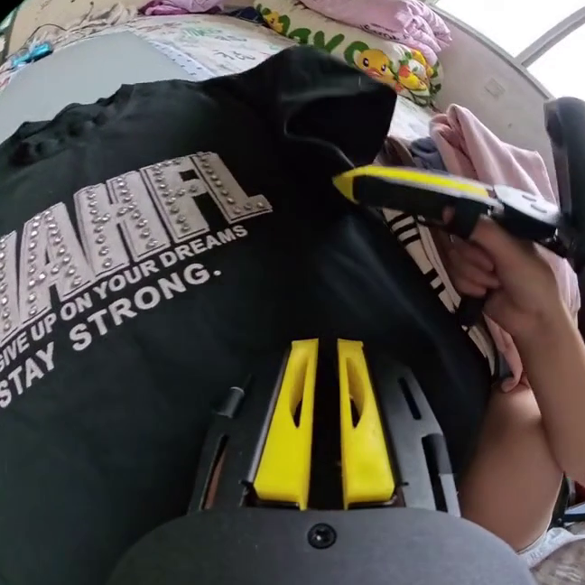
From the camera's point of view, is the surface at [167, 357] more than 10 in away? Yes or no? no
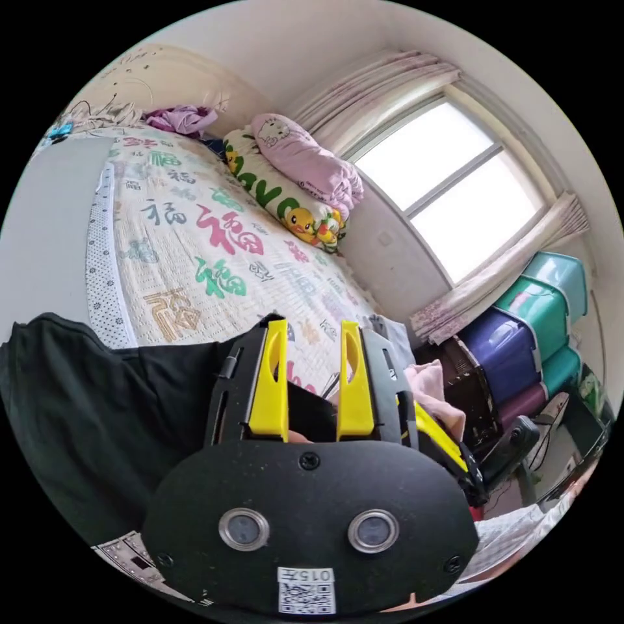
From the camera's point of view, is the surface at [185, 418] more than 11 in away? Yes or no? no
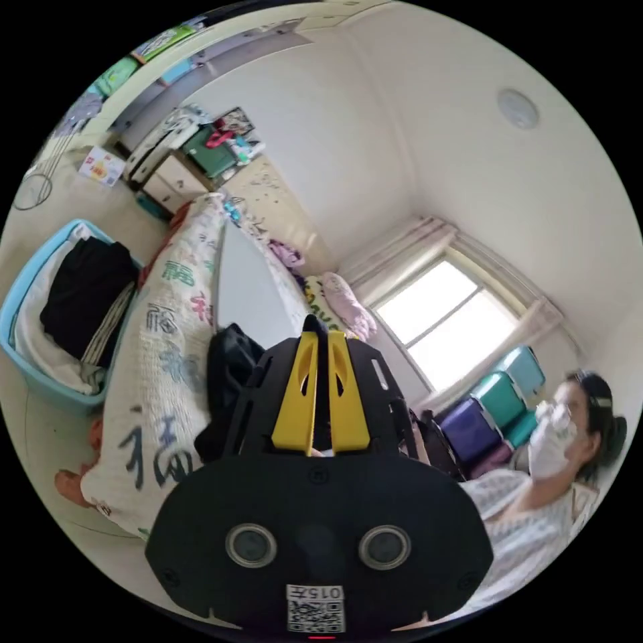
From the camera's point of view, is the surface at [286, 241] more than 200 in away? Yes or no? no
